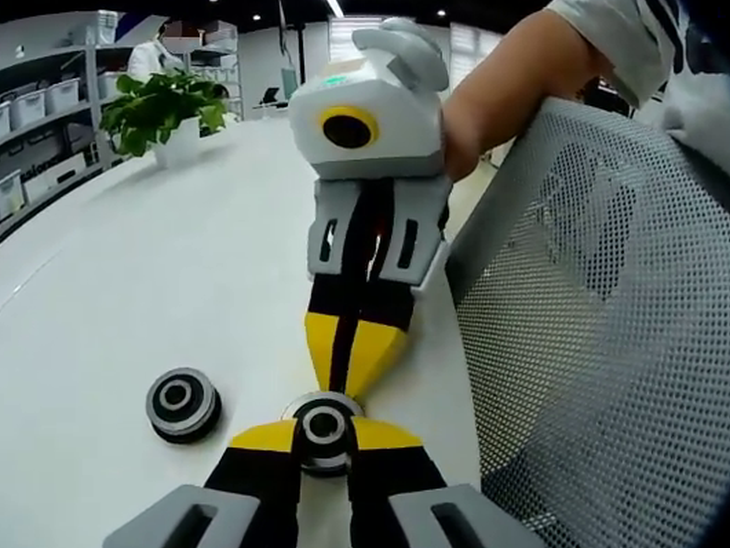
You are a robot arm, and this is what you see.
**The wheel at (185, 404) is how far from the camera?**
0.115 metres

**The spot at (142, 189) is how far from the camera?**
0.480 metres

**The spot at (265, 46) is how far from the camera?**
3.797 metres

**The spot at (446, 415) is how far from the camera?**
0.145 metres

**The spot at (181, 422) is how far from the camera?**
0.108 metres

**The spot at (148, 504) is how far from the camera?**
0.079 metres

